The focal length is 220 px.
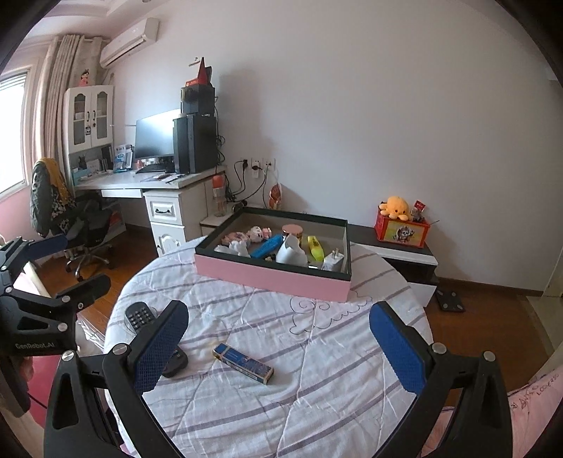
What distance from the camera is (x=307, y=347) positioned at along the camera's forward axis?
264 mm

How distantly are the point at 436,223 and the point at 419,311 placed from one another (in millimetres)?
1306

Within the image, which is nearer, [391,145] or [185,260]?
[185,260]

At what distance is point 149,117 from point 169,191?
83.9cm

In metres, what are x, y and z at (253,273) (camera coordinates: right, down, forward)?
(-0.040, 0.055, 0.362)

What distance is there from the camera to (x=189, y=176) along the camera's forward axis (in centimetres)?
114.3

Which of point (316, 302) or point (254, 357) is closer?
point (254, 357)

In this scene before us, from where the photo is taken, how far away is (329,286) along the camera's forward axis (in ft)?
1.105

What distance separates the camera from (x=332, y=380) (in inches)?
8.50

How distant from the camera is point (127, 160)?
5.350ft

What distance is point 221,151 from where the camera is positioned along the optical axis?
4.717ft

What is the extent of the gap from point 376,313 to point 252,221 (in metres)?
0.500

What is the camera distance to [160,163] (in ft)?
4.939

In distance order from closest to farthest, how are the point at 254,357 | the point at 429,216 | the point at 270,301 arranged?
the point at 254,357 → the point at 270,301 → the point at 429,216

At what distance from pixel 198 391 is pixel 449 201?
166.5cm

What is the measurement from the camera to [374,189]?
4.211 ft

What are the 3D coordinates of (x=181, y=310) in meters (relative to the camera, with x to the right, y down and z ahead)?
(-0.047, 0.034, 0.095)
